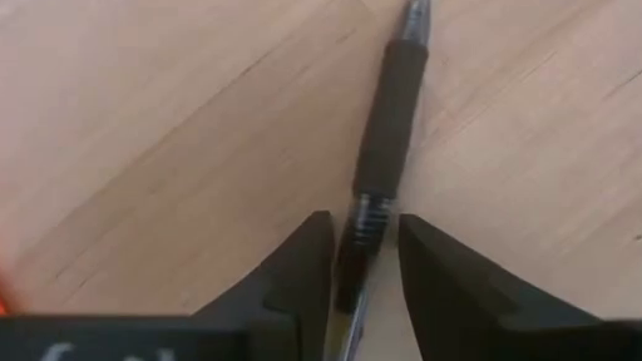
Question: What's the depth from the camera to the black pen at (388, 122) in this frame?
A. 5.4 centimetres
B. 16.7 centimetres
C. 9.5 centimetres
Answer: C.

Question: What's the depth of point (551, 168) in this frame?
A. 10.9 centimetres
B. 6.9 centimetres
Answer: A.

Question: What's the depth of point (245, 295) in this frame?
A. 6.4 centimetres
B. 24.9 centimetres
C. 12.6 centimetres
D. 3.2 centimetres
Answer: A.

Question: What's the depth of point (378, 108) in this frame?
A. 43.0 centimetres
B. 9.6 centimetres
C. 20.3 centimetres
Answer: B.

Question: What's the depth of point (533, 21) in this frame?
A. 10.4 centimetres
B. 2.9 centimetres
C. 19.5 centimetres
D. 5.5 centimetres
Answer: A.

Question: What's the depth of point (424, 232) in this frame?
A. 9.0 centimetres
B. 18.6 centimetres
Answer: A.

